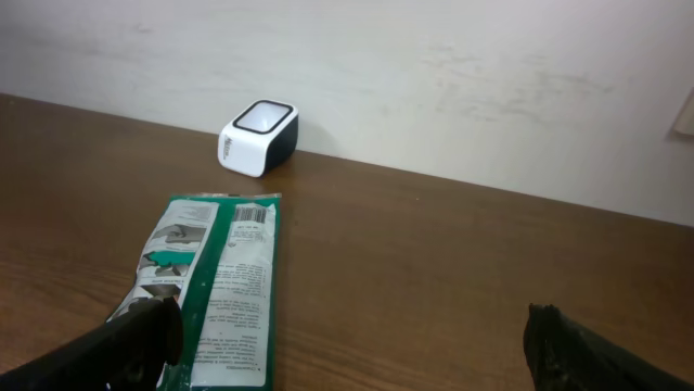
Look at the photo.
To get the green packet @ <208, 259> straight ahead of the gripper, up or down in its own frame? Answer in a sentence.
In gripper coordinates, the vertical direction toward the green packet @ <208, 259> is down.
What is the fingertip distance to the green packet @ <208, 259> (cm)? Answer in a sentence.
The green packet @ <208, 259> lies roughly 27.8 cm from the fingertips.
